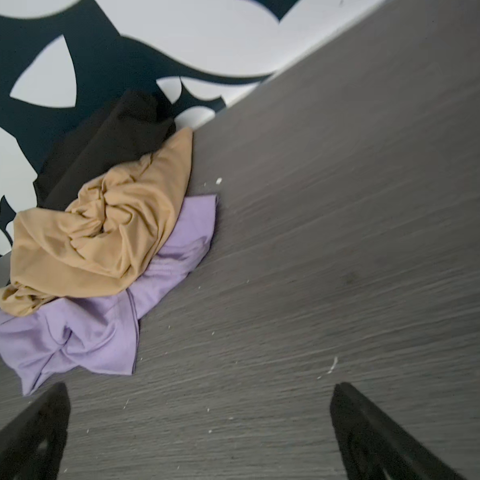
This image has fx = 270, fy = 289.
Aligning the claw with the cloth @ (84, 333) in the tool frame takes 132mm left and 136mm down.
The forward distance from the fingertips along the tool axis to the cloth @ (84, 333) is 168mm.
